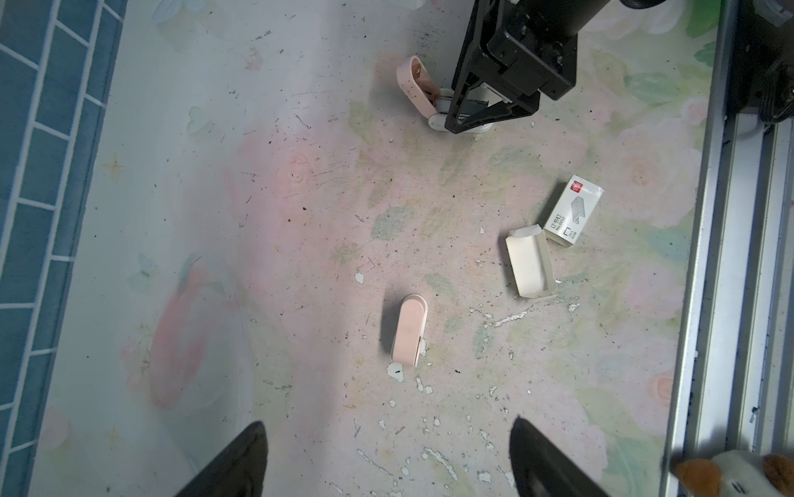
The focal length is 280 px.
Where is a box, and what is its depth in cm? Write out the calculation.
Pixel: (580, 195)
Edges: (556, 202), (587, 219)
Size in pixels = sqrt((587 - 556)^2 + (219 - 202)^2) = 35 px
Real size ≈ 3.1 cm
Depth = focal length * real size / size in pixels = 280 * 3.1 / 35 = 24.8 cm
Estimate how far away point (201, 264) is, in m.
0.343
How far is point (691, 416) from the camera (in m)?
0.245
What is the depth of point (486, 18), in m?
0.186
